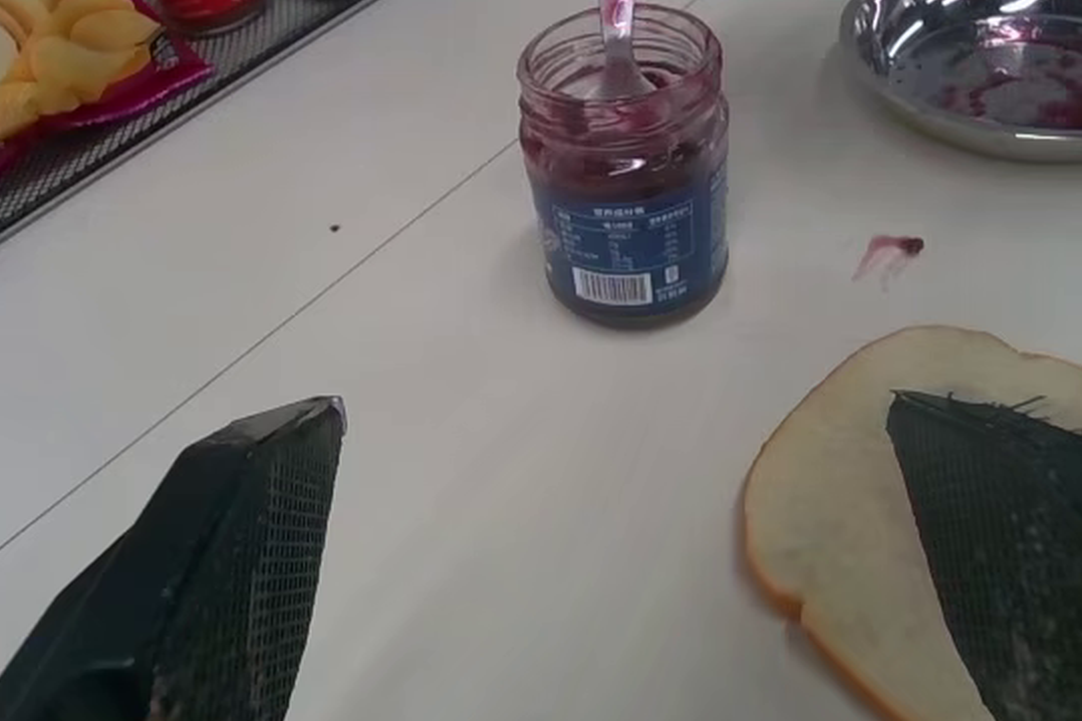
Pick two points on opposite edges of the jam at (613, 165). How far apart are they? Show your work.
Physical size ≈ 5.3 cm
Edge pixels: (527, 168), (726, 162)
Size in pixels = √((726 - 527)² + (168 - 162)²) = 199 px
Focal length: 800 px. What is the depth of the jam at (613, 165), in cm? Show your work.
Depth = focal length · physical size / size in pixels = 800 · 5.3 / 199 = 21.3 cm
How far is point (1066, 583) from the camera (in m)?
0.07
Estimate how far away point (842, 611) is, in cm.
16.8
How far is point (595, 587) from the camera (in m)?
0.19
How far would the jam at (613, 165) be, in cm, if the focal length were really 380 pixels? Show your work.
Depth = focal length · physical size / size in pixels = 380 · 5.3 / 199 = 10.1 cm
